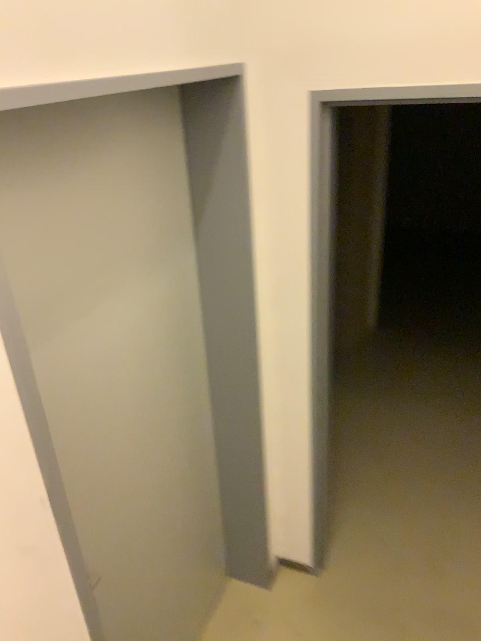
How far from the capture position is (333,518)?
108 inches

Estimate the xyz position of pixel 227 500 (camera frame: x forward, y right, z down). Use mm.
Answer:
(2223, -47, 776)

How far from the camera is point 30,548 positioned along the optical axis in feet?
3.00

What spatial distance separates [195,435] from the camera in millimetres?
1939

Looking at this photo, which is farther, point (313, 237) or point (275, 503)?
point (275, 503)

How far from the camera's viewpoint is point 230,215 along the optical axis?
1687 millimetres

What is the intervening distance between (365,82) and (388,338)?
3.10 meters

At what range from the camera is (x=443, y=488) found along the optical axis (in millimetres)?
2875

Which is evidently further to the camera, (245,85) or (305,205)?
(305,205)

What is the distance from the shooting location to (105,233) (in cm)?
132

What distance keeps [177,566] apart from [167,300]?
99cm

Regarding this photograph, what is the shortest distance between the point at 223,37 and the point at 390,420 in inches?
105

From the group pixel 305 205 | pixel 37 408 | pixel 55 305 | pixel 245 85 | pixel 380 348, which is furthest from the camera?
pixel 380 348

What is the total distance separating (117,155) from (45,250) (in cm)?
34

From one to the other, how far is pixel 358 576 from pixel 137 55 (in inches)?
90.2

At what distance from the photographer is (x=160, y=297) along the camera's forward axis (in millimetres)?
1590

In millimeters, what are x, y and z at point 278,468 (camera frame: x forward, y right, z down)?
(2248, 162, 649)

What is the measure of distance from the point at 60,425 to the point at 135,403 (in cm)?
30

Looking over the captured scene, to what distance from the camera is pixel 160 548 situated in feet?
5.89

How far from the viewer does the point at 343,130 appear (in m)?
3.50

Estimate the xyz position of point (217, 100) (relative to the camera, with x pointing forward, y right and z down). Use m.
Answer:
(1.54, -0.06, -0.61)

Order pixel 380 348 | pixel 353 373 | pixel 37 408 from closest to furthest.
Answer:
pixel 37 408
pixel 353 373
pixel 380 348

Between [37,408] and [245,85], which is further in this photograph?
[245,85]
